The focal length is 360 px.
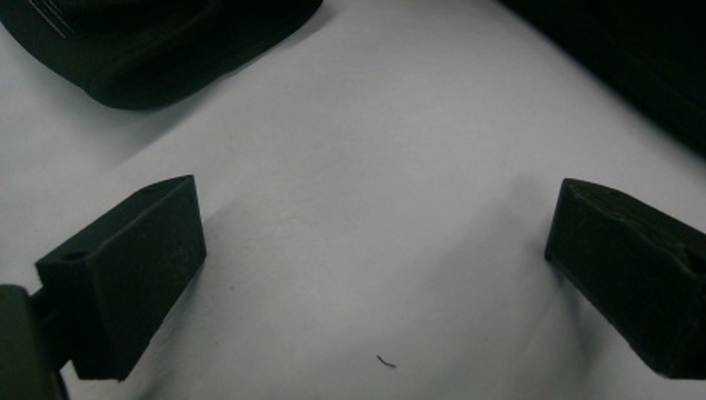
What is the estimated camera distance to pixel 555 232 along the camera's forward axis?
84 mm

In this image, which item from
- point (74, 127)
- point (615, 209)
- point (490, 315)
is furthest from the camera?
point (74, 127)

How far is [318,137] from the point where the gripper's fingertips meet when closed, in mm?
30

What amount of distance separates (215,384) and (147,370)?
0.055 feet

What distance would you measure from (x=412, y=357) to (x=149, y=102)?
0.362ft

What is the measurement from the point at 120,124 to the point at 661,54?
0.577 feet

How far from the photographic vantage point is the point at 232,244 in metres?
0.098

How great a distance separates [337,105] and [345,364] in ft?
0.252

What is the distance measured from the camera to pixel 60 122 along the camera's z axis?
113 millimetres

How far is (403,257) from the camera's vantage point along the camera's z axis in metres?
0.097

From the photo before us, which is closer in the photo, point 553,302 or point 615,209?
point 615,209

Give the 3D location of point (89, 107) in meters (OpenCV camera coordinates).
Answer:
(-0.085, -0.030, 0.116)

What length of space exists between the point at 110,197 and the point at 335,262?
0.068 m

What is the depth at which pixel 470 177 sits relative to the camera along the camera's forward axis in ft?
0.354

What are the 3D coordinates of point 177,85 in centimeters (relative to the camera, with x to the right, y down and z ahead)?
(-5.8, -3.8, 11.9)

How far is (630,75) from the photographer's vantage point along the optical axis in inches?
4.77

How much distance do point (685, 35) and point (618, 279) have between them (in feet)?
0.328

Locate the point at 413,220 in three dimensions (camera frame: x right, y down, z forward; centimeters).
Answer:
(1.7, 0.6, 10.2)

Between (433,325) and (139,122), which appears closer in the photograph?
(433,325)

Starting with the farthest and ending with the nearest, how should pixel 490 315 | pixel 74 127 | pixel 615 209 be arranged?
pixel 74 127, pixel 490 315, pixel 615 209

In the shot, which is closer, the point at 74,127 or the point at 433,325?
the point at 433,325

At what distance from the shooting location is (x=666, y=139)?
11.6 cm

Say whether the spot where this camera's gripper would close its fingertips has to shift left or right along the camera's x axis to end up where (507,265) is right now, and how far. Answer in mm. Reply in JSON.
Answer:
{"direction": "right", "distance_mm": 31}

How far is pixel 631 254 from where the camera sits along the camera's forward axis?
6.4 centimetres

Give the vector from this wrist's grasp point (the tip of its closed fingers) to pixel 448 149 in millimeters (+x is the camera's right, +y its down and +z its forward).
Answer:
(20, -18, 0)

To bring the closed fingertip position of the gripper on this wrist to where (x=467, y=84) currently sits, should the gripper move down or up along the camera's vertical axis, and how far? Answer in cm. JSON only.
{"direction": "up", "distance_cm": 4.2}

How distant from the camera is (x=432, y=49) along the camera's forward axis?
129 millimetres
